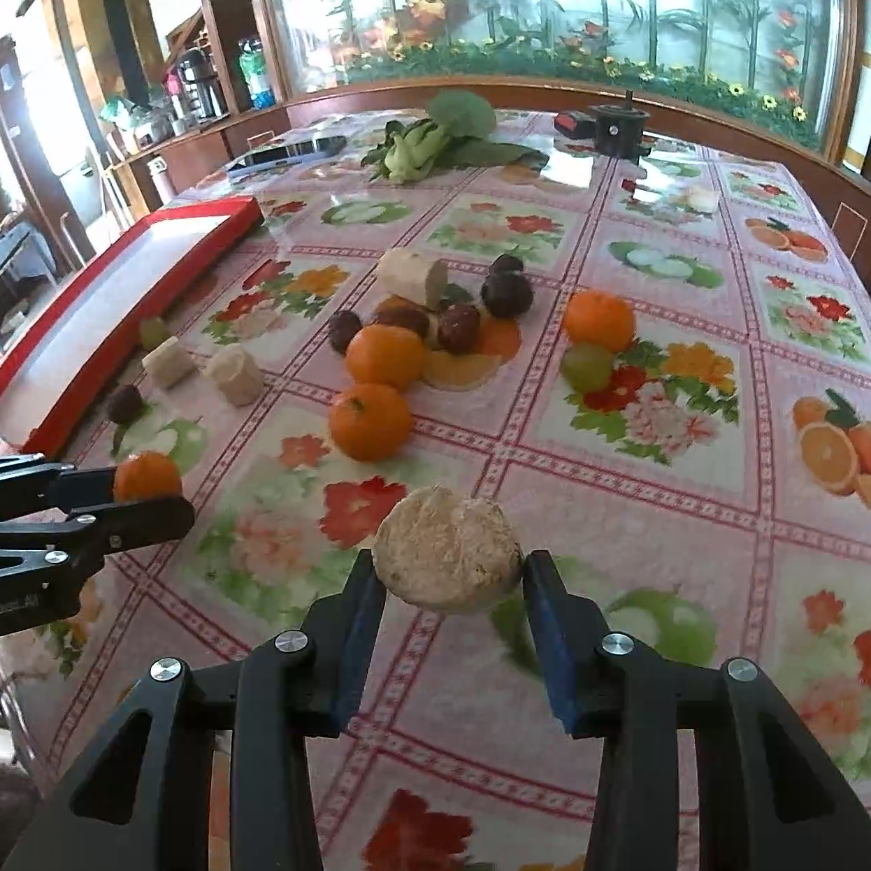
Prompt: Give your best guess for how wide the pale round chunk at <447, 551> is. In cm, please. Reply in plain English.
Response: The pale round chunk at <447, 551> is approximately 3.9 cm in width.

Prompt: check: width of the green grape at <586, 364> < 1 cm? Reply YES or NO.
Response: NO

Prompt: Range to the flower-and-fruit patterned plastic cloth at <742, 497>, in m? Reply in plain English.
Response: The depth of the flower-and-fruit patterned plastic cloth at <742, 497> is 0.155 m.

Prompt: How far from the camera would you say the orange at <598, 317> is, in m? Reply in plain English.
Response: In camera coordinates, the orange at <598, 317> has a depth of 0.187 m.

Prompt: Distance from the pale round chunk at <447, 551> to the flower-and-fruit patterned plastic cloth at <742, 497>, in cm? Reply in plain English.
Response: The actual distance between the flower-and-fruit patterned plastic cloth at <742, 497> and the pale round chunk at <447, 551> is close to 13.6 cm.

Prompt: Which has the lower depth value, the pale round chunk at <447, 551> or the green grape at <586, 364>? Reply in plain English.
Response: Of the two, the pale round chunk at <447, 551> and the green grape at <586, 364>, the one nearest the camera is the pale round chunk.

